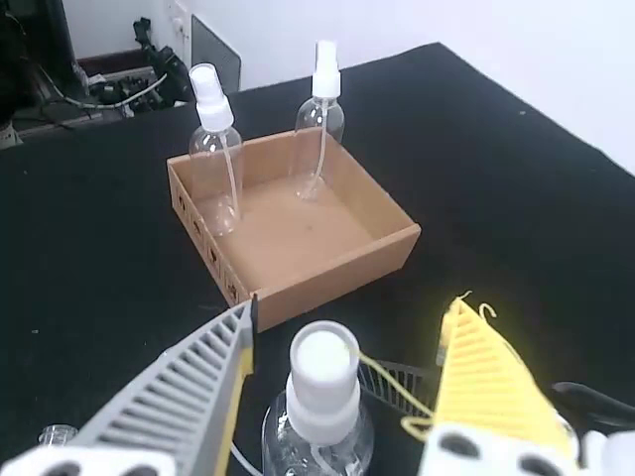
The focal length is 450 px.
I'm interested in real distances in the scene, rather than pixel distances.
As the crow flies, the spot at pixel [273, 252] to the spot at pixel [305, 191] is 0.088 m.
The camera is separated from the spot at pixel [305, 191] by 0.488 m.
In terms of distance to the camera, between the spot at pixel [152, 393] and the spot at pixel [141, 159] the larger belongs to the spot at pixel [141, 159].
